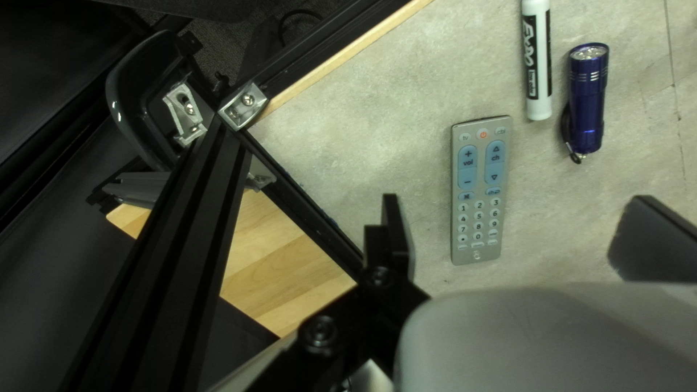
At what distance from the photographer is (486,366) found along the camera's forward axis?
0.219ft

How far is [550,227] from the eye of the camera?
1.330 feet

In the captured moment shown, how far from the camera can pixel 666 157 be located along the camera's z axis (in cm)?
36.4

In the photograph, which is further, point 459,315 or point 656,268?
point 656,268

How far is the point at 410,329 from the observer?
0.251ft

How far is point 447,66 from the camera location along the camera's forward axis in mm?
291

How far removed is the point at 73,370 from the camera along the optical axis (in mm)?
129

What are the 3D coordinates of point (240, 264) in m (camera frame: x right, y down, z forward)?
(-0.110, 0.069, 0.395)

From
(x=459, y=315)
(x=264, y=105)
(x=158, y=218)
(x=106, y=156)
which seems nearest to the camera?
(x=459, y=315)

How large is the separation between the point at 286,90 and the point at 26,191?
58.8 cm

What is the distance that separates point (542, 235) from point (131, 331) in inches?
15.50

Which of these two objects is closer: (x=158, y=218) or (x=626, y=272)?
(x=626, y=272)

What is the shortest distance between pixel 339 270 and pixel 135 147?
0.23 meters

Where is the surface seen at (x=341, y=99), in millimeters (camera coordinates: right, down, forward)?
(-5, -75, 298)

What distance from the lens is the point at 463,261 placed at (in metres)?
0.38

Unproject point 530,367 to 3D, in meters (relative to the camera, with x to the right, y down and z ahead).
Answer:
(0.031, 0.029, 0.065)

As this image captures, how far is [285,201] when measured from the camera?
1.080ft

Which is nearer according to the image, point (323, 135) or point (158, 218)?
point (158, 218)

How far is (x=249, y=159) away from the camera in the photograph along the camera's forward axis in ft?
0.94

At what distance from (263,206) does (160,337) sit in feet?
0.68

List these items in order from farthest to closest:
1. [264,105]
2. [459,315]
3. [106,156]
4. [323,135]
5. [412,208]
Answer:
1. [106,156]
2. [412,208]
3. [323,135]
4. [264,105]
5. [459,315]

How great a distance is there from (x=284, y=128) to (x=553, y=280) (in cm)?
36.5

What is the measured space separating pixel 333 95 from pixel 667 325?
25.6cm
